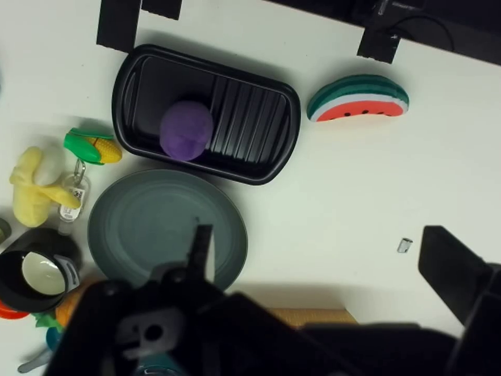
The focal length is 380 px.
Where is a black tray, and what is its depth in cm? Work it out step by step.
Location: (250, 127)
Endpoints: (113, 90), (296, 143)
Apparent span = √((296 - 113)² + (143 - 90)²) = 191 px
Actual span ≈ 26.0 cm
Distance = focal length × actual span / apparent span = 380 × 26.0 / 191 = 51.7 cm
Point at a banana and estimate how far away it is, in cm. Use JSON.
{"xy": [30, 207], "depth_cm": 54.4}
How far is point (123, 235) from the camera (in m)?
0.63
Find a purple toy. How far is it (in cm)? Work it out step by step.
Location: (186, 131)
Endpoints: (182, 161), (189, 101)
Apparent span = √((189 - 182)² + (161 - 101)²) = 60 px
Actual span ≈ 8.0 cm
Distance = focal length × actual span / apparent span = 380 × 8.0 / 60 = 50.7 cm
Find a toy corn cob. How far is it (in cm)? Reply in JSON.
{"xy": [92, 147], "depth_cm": 53.5}
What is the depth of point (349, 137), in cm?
55.6
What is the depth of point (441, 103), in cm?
53.4
